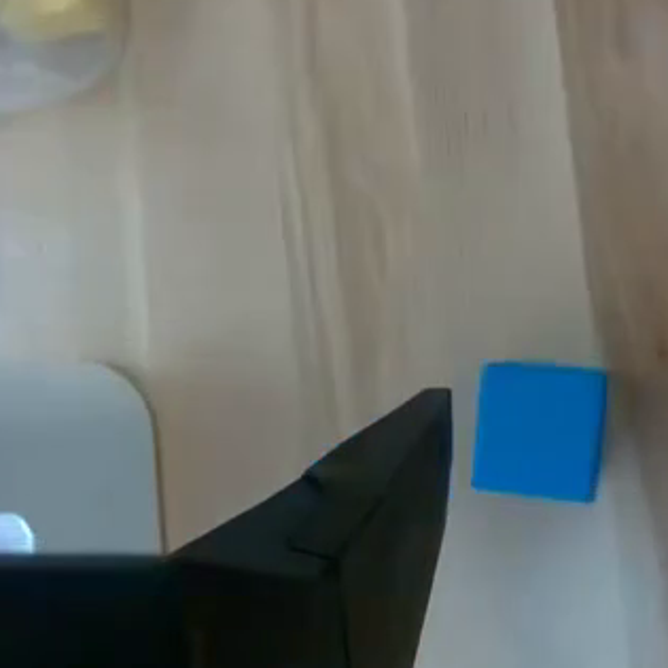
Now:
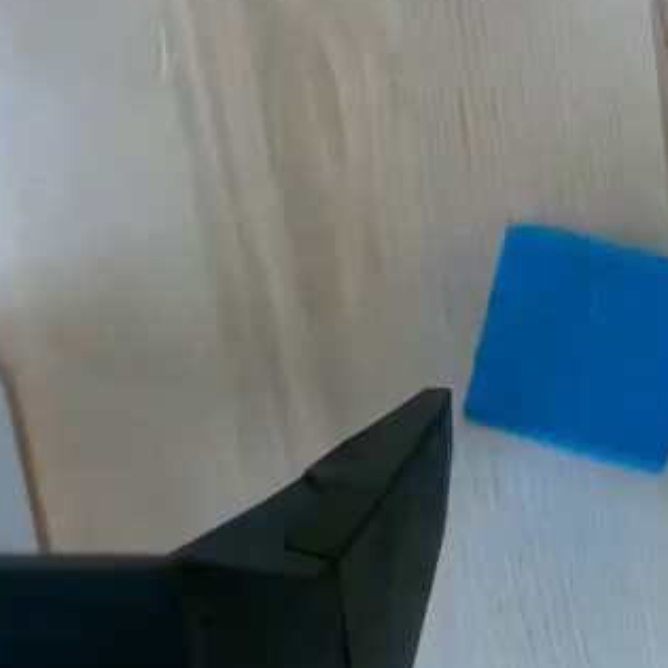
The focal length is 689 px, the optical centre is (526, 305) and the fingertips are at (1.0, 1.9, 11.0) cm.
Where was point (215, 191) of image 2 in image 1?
[302, 290]
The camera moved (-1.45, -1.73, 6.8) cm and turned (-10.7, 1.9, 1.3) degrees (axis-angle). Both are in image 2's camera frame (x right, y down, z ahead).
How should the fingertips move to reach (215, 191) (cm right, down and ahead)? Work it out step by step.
In image 1: (302, 290)
Lens distortion: small
Corrected for the turn = (302, 290) rotated by (10.7, -1.9, -1.3) degrees = (270, 164)
Disparity in x = 270 - 215 = 55 px
Pixels from centre = 270 - 526 = -256 px
Depth = (focal length * move right - pixels from centre * move ahead) / disparity = (689 * (-1.45) - (-256) * 6.8) / 55 = (-999.05 - (-1740.8)) / 55 = 741.75 / 55 = 13.5 cm
Right of the camera = (x - centre x) * depth / focal length = (215 - 526) * 13.5 / 689 = -6.1 cm
Down from the camera = (y - centre y) * depth / focal length = (191 - 305) * 13.5 / 689 = -2.2 cm
From the fingertips = (right, down, depth) - fingertips = (-6.1, -2.2, 13.5) - (1.0, 1.9, 11.0) = (-7.1, -4.1, 2.5) cm
Is that point where the fingertips would close? no
